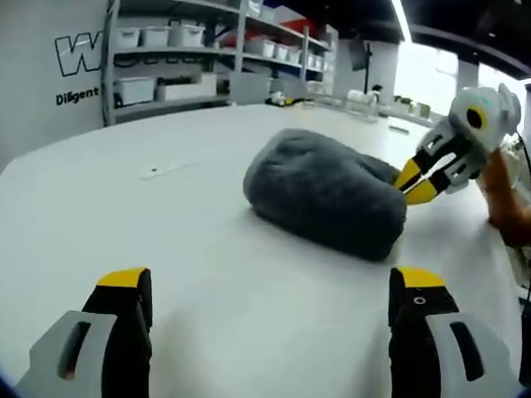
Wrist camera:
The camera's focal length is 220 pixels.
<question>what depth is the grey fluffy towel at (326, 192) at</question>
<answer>Around 19.7 centimeters.</answer>
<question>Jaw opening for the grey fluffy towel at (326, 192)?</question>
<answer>10.5 centimeters, roughly.</answer>
